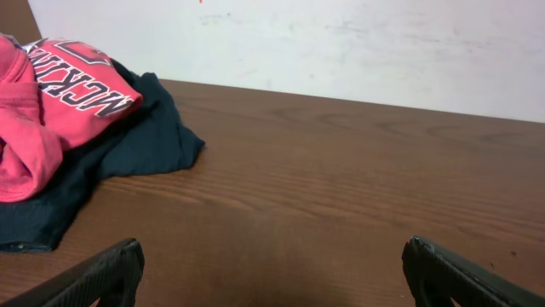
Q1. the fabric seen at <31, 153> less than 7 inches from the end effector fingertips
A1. no

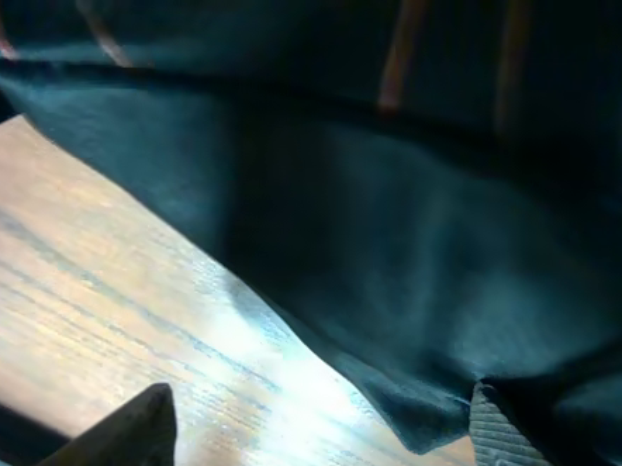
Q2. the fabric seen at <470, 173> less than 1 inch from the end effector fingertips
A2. no

